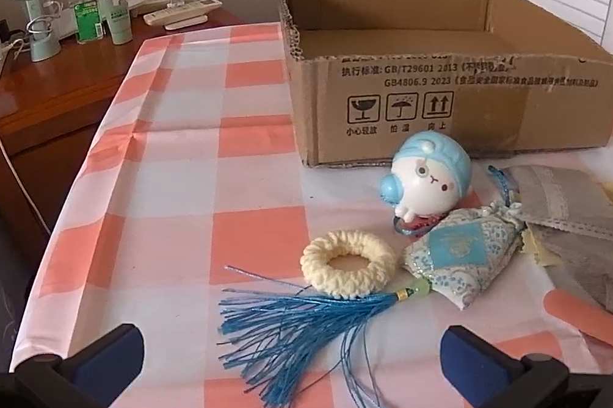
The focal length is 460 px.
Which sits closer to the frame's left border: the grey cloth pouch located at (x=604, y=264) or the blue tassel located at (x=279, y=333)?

the blue tassel

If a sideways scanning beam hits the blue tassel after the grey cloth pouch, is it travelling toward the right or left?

left

